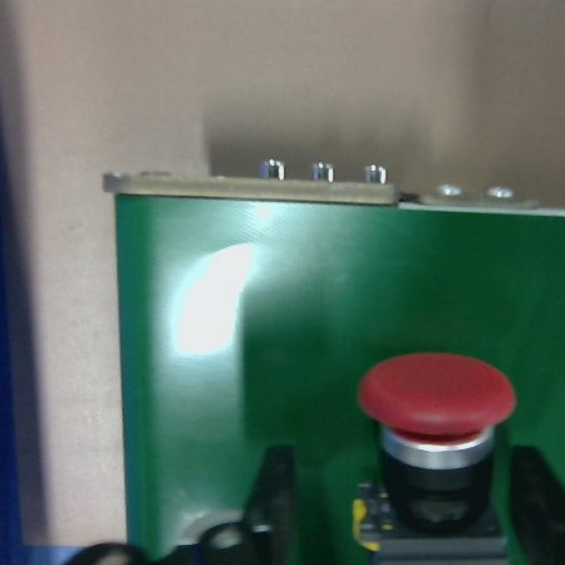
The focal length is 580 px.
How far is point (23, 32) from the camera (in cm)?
21.5
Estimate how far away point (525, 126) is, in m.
0.224
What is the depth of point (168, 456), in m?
0.170
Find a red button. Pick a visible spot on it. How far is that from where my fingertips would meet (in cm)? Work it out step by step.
Where the fingertips would meet: pixel (410, 474), depth ≈ 16.0 cm
Red button: pixel (446, 396), depth ≈ 14.0 cm
Forward = object depth - fingertip depth = 14.0 - 16.0 = -2.0 cm
Right of the fingertips ≈ 0.7 cm
Down from the fingertips ≈ -2.6 cm
Straight-line distance = sqrt(forward^2 + right^2 + down^2) = sqrt((-2.0)^2 + 0.7^2 + (-2.6)^2) = 3.4 cm
